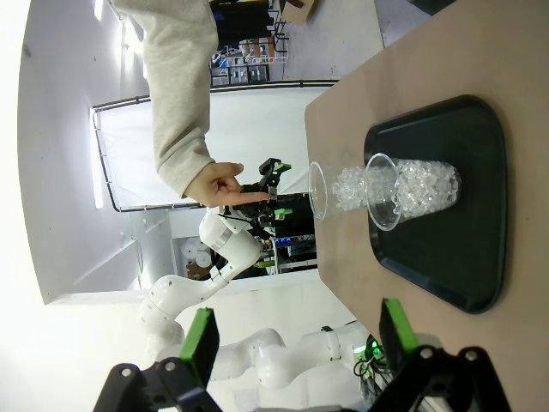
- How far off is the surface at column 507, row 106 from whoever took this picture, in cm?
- That's 25.3 centimeters.
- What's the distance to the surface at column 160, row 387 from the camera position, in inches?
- It's 3.6 inches away.
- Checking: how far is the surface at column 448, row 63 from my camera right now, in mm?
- About 338 millimeters from the camera.
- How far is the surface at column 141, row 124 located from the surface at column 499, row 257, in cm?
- 225.2 centimeters or so.
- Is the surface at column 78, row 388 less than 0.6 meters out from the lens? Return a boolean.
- false
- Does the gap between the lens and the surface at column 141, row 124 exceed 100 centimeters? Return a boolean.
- true
